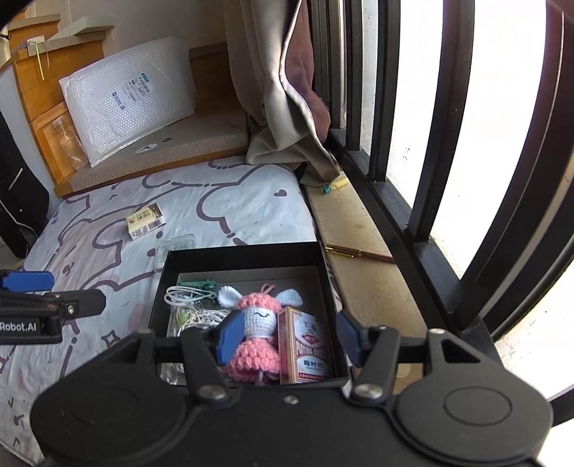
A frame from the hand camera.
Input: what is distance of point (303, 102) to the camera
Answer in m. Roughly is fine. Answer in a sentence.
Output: Measured from the camera, point (303, 102) is 0.49 meters away.
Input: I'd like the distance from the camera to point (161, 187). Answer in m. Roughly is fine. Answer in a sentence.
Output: The range from the camera to point (161, 187) is 0.57 meters.
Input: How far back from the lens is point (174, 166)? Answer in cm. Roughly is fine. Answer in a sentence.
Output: Point (174, 166) sits 62 centimeters from the camera.
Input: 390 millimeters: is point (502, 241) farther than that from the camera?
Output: No.
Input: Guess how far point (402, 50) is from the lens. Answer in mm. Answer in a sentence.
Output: In this image, the depth of point (402, 50) is roughly 268 millimeters.
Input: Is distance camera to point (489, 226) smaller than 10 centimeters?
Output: No.
